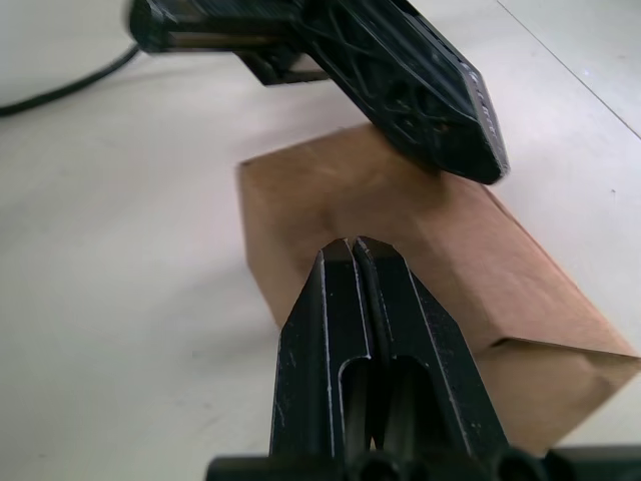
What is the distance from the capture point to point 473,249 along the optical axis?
0.349 feet

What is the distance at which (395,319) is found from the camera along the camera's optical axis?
0.216 feet

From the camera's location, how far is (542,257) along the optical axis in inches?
4.29

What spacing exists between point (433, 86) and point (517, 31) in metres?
0.253

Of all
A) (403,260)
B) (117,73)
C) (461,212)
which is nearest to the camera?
(403,260)

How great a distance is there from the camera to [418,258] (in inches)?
4.11

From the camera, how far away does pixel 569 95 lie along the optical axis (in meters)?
0.262

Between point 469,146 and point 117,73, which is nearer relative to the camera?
point 469,146

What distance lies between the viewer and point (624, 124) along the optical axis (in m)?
0.253

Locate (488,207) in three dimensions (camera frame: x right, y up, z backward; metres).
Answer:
(0.050, 0.010, -0.117)

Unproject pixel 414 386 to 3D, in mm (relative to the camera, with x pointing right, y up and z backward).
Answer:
(14, -22, -60)

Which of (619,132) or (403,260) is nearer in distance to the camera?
(403,260)

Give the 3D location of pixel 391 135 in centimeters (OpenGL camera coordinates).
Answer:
(2.1, 3.3, -12.0)

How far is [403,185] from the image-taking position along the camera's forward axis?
117mm

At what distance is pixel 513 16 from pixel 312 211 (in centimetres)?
29.8

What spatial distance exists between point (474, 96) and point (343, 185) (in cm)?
4.3

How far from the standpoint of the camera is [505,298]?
0.097 meters

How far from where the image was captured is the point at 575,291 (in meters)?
0.106

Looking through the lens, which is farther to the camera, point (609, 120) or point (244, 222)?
point (609, 120)

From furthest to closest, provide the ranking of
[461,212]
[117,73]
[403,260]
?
[117,73] > [461,212] > [403,260]

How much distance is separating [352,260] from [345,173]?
0.146 feet

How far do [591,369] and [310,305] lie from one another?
2.80 inches

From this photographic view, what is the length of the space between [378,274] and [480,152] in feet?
0.180
